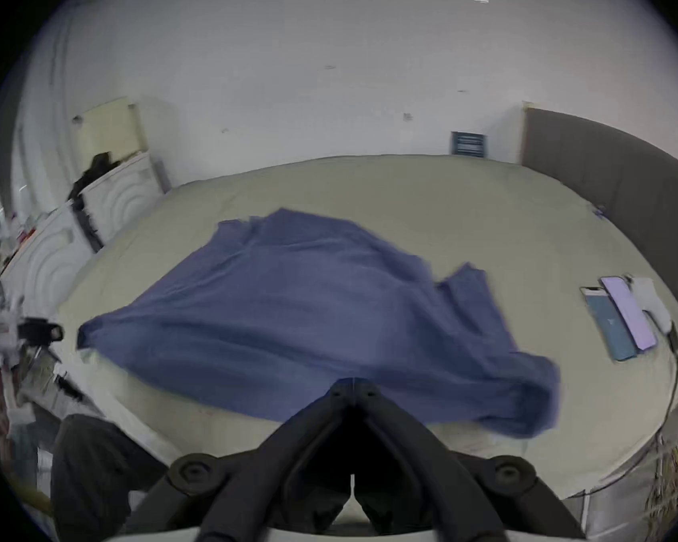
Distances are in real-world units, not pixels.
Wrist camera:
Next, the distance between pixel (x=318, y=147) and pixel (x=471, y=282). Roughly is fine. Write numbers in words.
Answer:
one hundred seven centimetres
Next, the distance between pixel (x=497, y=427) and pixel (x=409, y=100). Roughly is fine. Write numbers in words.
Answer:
one hundred seventeen centimetres
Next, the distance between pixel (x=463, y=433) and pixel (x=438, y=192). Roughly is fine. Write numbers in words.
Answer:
forty-nine centimetres
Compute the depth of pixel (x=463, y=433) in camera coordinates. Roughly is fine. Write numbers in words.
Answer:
fourteen centimetres
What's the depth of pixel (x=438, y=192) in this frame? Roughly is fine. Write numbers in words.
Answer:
forty-nine centimetres
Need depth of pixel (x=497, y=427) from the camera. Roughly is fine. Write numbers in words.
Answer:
fourteen centimetres
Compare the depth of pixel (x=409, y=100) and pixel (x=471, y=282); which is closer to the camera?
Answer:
pixel (x=471, y=282)
